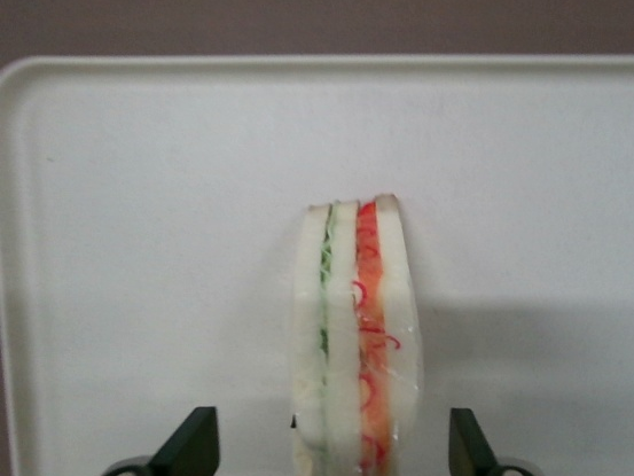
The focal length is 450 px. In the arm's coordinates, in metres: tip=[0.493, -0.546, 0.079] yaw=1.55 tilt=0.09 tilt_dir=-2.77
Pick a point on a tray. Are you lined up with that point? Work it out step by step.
Tray: at (562, 185)
Going straight down, the gripper lands at: (337, 419)
Gap right in the picture ≈ 0.110 m
Gap up in the picture ≈ 0.092 m
Picture right, in the arm's axes = (cos(yaw), sin(yaw)) = (cos(1.55), sin(1.55)) = (0.021, 1.000)
Picture up, in the arm's axes = (-sin(yaw), cos(yaw)) = (-1.000, 0.021)
Move = gap right × picture right + gap up × picture up = 0.110 × (0.021, 1.000) + 0.092 × (-1.000, 0.021) = (-0.090, 0.112) m
New position = tip + move = (0.493, -0.546) + (-0.090, 0.112) = (0.403, -0.434) m
Length of the move = √((-0.090)² + 0.112²) = 0.144 m
Lined up (within 0.02 m)? 0.144 ≥ 0.02, so no
